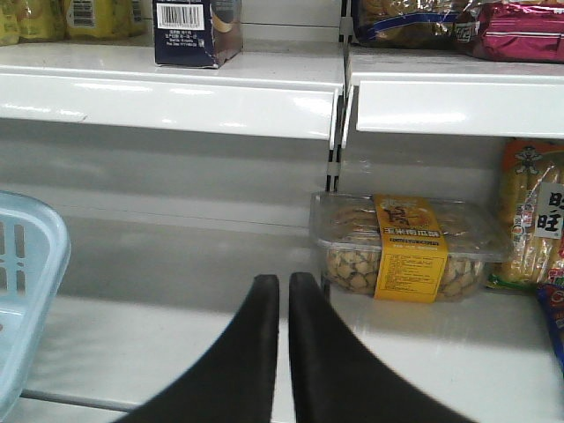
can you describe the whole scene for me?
a black gripper points toward white store-style shelves holding some packaged goods. a clear container with a yellow-orange label sits on the lower shelf, with more packets on the right and along the top. part of a light blue plastic basket shows on the left.
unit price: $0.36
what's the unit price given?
the unit price is $0.36.
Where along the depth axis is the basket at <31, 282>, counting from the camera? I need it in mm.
378 millimeters
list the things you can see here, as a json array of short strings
["white shelves", "clear plastic container", "packaged goods", "dark box with a barcode", "light blue plastic basket", "black gripper"]
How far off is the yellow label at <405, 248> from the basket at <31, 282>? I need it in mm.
375 millimeters
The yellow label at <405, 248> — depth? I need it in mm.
496 millimeters
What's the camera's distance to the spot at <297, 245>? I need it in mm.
675 millimeters
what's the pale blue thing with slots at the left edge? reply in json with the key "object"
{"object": "plastic basket"}
